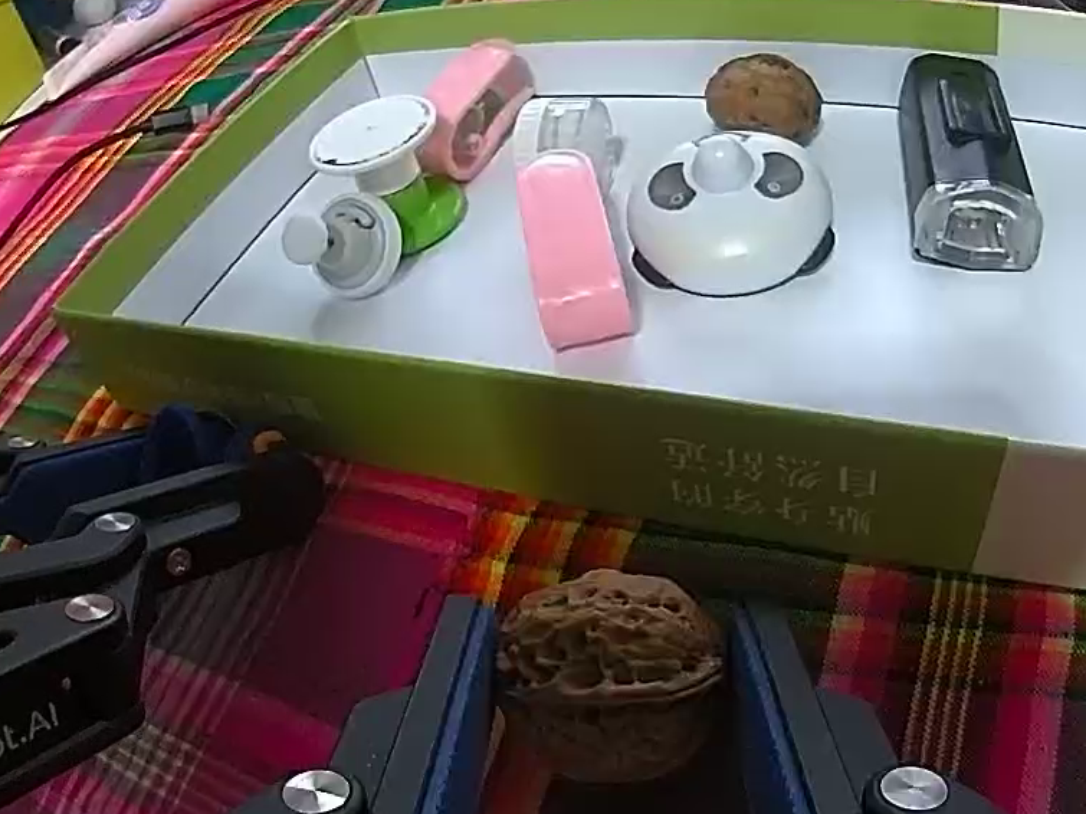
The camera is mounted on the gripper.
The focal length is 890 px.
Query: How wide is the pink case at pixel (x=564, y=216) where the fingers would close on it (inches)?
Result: 0.7 in
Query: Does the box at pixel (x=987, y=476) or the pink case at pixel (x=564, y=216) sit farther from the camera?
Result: the pink case
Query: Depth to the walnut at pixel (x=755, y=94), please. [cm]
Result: 20.6 cm
